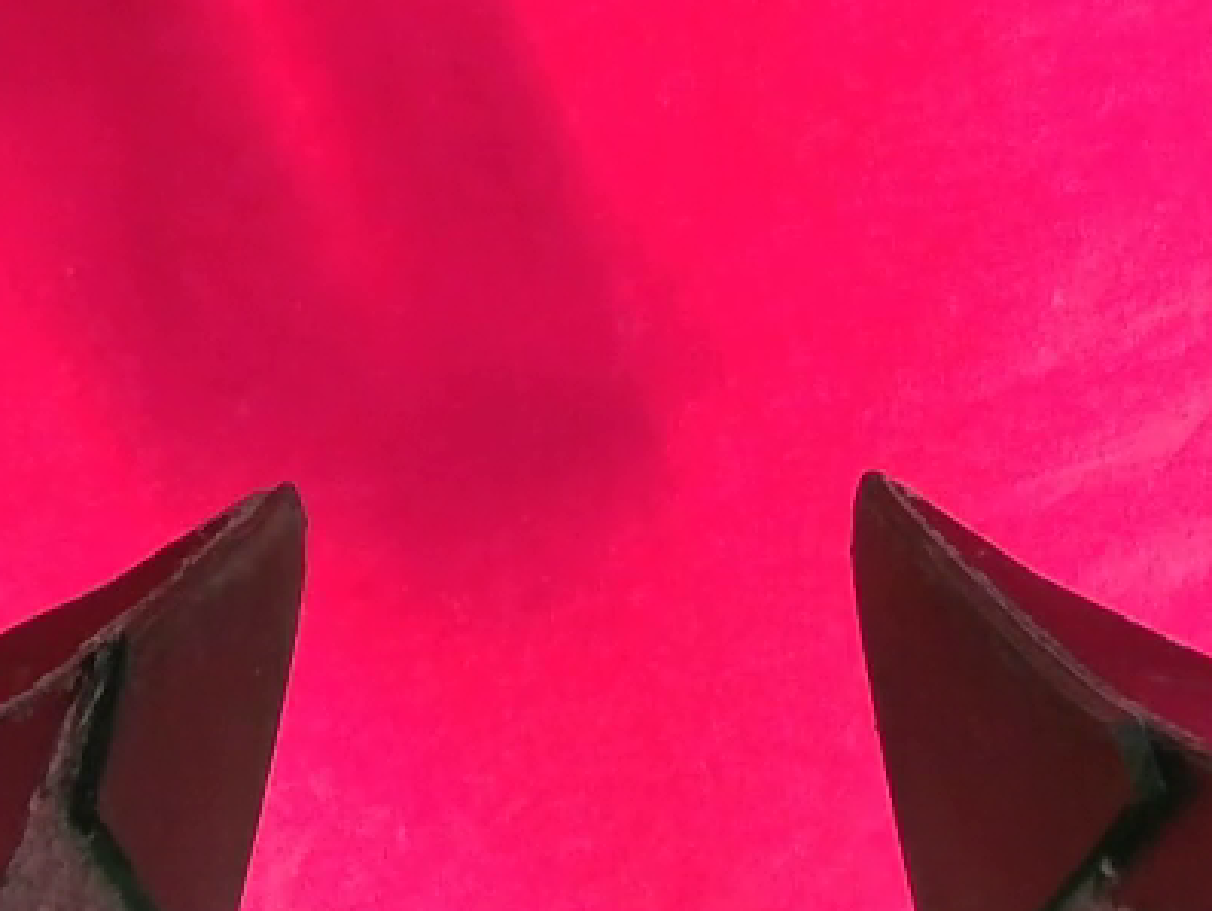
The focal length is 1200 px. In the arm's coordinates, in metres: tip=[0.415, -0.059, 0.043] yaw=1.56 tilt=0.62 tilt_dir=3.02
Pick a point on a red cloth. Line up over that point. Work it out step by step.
Red cloth: at (564, 99)
Spot straight below the gripper: (560, 437)
Offset right in the image ≈ 0.001 m
Offset up in the image ≈ 0.049 m
Image right, in the arm's axes = (cos(yaw), sin(yaw)) = (cos(1.56), sin(1.56)) = (0.011, 1.000)
Image up, in the arm's axes = (-sin(yaw), cos(yaw)) = (-1.000, 0.011)
Move = offset right × image right + offset up × image up = 0.001 × (0.011, 1.000) + 0.049 × (-1.000, 0.011) = (-0.049, 0.002) m
Target = tip + move = (0.415, -0.059) + (-0.049, 0.002) = (0.366, -0.057) m
Distance to move = √((-0.049)² + 0.002²) = 0.049 m
Lined up before moving (within 0.02 m)? 0.049 ≥ 0.02, so no
